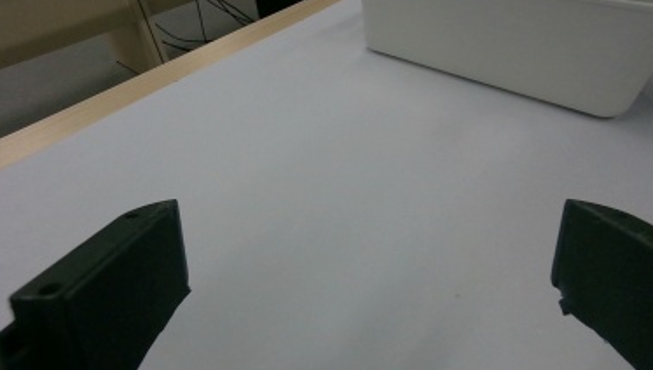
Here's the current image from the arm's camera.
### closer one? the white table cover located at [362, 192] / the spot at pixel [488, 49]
white table cover located at [362, 192]

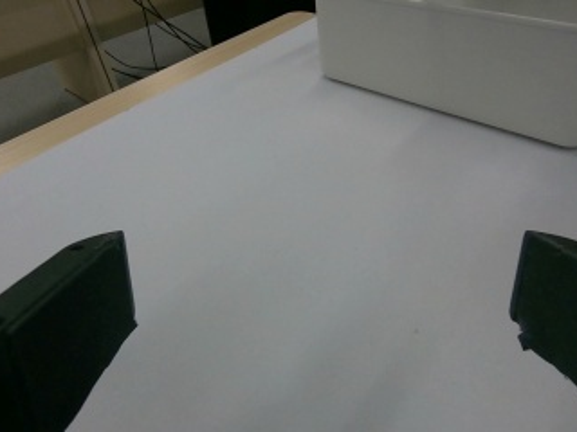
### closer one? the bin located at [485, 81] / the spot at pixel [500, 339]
spot at pixel [500, 339]

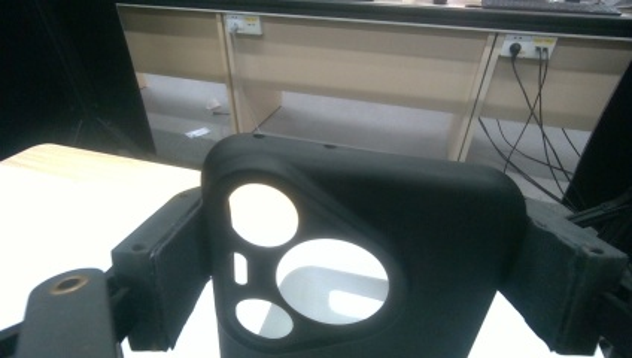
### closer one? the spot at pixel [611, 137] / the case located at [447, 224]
case located at [447, 224]

